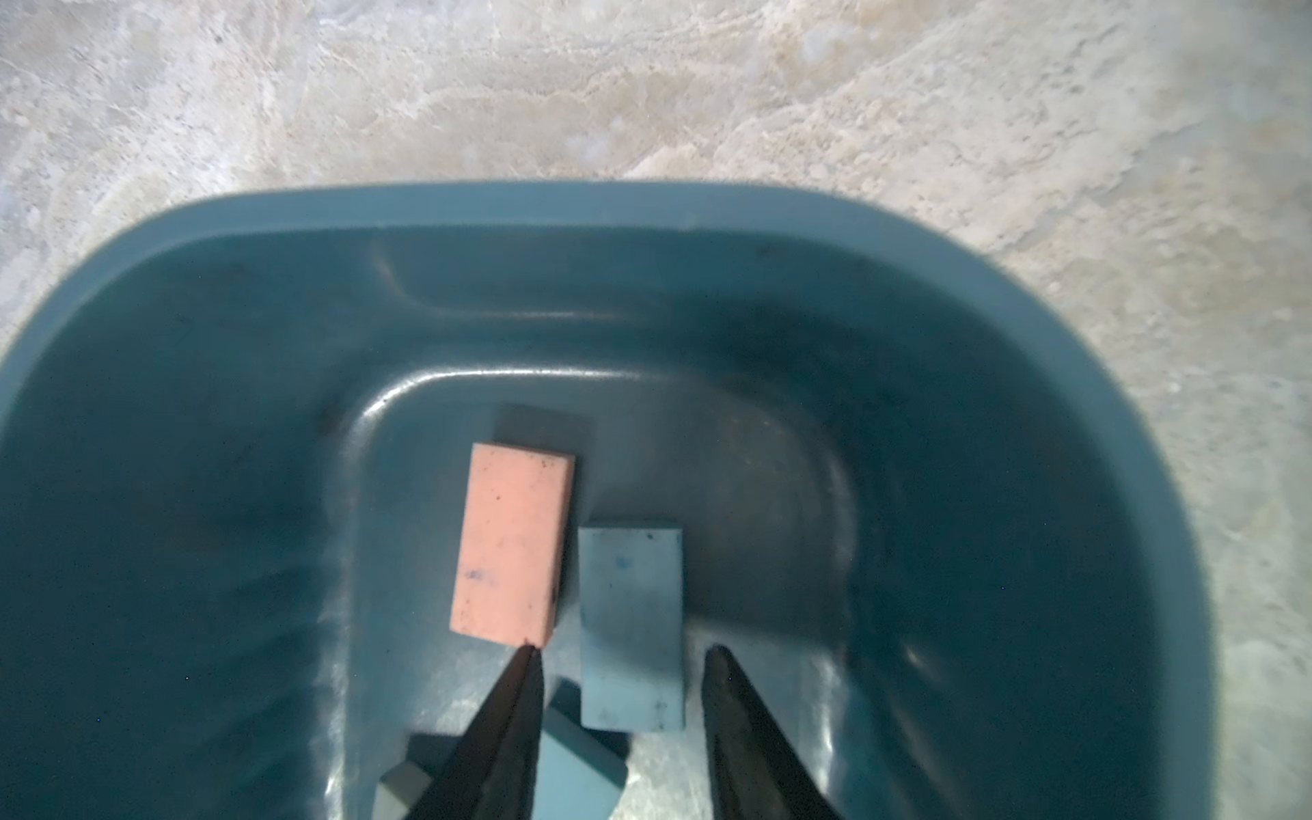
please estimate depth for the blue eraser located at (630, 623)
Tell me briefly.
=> Approximately 10.9 centimeters.
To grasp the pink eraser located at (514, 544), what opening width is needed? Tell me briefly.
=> Something like 2.5 centimeters.
